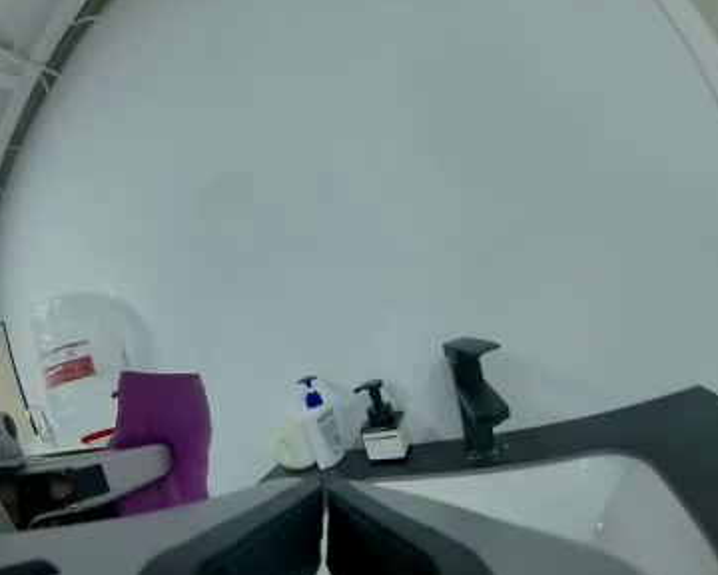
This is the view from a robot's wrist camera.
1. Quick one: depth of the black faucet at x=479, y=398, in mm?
about 376 millimeters
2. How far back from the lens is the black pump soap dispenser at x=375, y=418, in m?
about 0.510 meters
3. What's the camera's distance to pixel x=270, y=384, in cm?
about 61.6 centimeters
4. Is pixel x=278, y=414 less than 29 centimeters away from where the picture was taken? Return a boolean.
false
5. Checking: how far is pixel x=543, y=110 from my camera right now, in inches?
about 17.4 inches
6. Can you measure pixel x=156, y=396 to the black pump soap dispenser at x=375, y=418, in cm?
about 41.5 centimeters
